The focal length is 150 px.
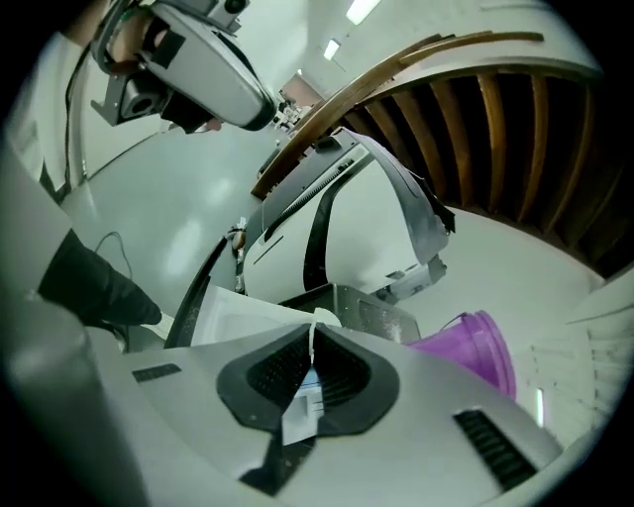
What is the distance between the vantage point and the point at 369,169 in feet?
1.310

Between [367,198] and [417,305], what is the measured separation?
54.65 inches

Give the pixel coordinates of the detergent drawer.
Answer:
[237, 320]

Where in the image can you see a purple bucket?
(477,353)

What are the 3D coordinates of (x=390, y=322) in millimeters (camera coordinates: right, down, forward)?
(166, 163, 304)

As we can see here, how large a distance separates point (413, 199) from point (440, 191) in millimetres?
1490

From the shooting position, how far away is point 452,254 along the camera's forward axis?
1.154 m

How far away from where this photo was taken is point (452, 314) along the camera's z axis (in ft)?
3.353

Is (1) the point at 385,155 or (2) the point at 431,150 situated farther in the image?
(2) the point at 431,150

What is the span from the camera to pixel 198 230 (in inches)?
31.94

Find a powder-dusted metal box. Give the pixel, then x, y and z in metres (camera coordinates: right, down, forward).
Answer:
[369, 314], at (0.092, 0.113, 0.246)

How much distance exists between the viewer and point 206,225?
86.6 cm

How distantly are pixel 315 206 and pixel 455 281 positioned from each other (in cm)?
146.5

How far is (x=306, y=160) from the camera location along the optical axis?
2.071 ft

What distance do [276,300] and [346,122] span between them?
1.624 m

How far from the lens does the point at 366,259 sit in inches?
16.74

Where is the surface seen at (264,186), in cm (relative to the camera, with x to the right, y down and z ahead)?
(-52.8, -62.8, 134.3)

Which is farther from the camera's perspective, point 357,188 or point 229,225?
point 229,225

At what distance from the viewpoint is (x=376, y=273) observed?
0.469m

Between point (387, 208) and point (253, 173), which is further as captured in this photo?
point (253, 173)
